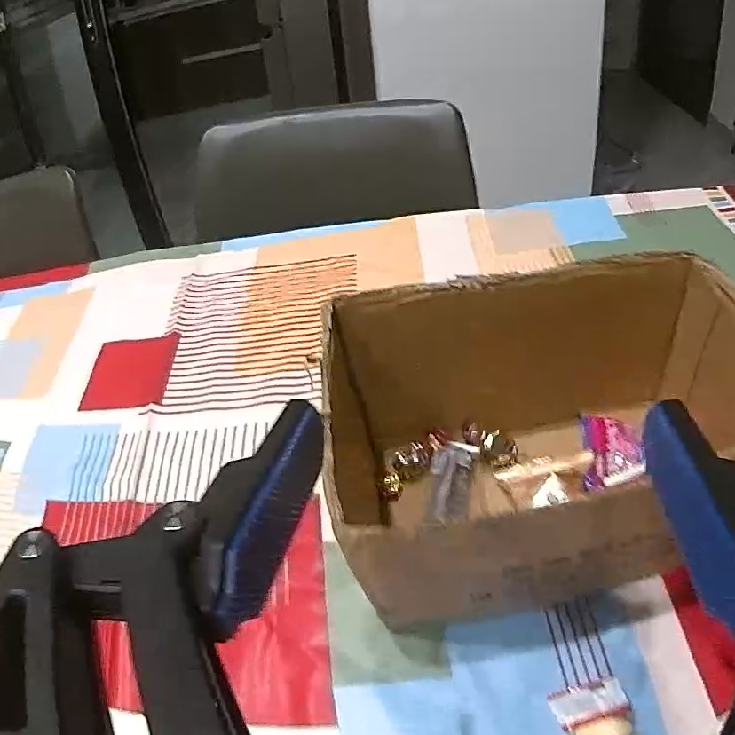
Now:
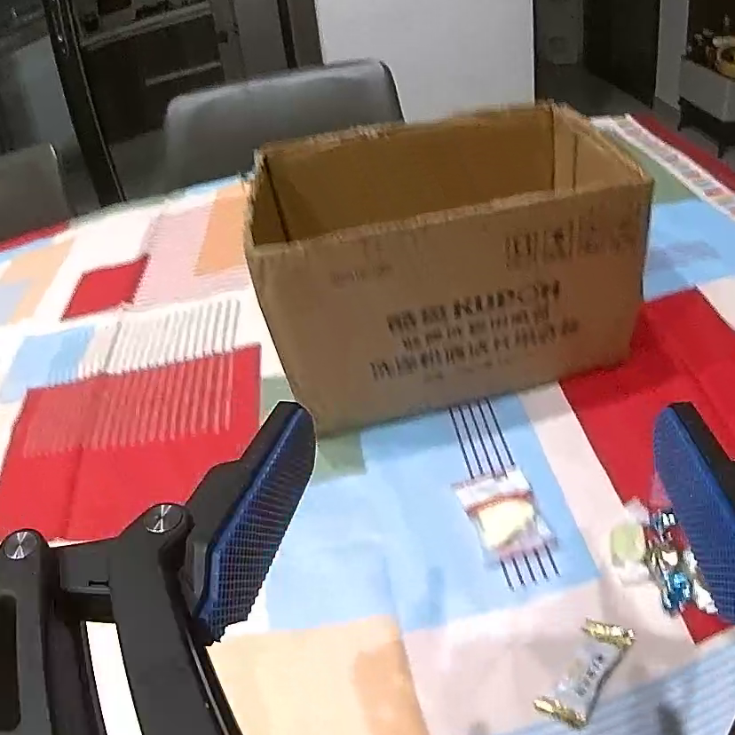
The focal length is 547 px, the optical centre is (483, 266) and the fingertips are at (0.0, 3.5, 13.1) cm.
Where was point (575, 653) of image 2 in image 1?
out of view
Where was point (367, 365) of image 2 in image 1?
[464, 594]
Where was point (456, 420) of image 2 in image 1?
[550, 617]
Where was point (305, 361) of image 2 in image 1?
[397, 599]
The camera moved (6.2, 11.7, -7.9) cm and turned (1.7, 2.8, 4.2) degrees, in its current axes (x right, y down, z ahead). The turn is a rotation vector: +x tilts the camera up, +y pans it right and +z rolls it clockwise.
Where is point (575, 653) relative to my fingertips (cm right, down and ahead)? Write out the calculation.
Match in image 1: out of view, so can't triangulate
Depth by eye ≈ 22.3 cm
Right of the camera ≈ 4.7 cm
Down from the camera ≈ 19.6 cm
From the fingertips = (right, down, depth) - fingertips = (4.7, 19.6, 22.3) - (0.0, 3.5, 13.1) = (4.7, 16.1, 9.2) cm
Between the fingers? no
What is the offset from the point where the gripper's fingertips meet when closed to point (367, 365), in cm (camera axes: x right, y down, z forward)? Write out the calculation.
Match in image 1: (464, 594)
Lens distortion: too large to triangulate
Depth by eye ≈ 31.6 cm
Right of the camera ≈ -6.9 cm
Down from the camera ≈ 5.9 cm
From the fingertips = (right, down, depth) - fingertips = (-6.9, 5.9, 31.6) - (0.0, 3.5, 13.1) = (-6.9, 2.4, 18.5) cm
Between the fingers? no
